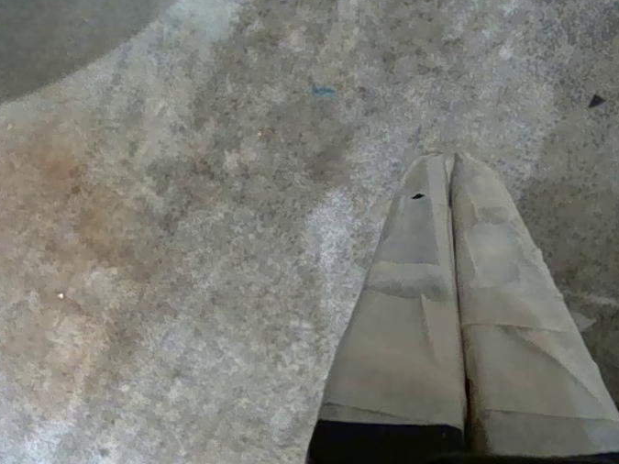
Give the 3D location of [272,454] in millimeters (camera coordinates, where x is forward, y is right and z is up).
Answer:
(610, -34, -220)

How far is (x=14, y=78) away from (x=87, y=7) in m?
0.093

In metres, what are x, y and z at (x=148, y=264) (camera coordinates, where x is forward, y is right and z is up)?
(0.583, -0.148, -0.030)

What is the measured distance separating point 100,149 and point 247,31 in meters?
0.172

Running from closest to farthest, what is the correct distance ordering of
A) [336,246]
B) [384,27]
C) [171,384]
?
[384,27], [336,246], [171,384]

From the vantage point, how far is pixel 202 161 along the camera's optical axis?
1.816 ft

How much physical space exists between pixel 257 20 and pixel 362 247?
0.728 ft

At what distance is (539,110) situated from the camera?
500 millimetres

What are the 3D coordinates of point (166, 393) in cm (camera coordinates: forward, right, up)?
(61.0, -13.6, -15.7)

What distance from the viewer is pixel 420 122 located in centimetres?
51.8

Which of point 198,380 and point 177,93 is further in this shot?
point 198,380

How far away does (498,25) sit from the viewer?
1.606 feet

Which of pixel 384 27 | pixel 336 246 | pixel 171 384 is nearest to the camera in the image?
pixel 384 27

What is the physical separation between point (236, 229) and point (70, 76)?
0.655 feet

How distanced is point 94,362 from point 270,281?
192 millimetres

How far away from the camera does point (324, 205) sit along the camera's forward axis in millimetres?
547

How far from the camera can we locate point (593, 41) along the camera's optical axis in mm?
480

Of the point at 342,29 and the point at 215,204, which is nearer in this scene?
the point at 342,29

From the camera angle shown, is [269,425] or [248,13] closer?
[248,13]

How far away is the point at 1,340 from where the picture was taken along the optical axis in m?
0.622

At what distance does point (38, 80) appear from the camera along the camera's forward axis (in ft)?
1.835

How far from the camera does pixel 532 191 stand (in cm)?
51.6

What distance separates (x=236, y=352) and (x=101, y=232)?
168 millimetres
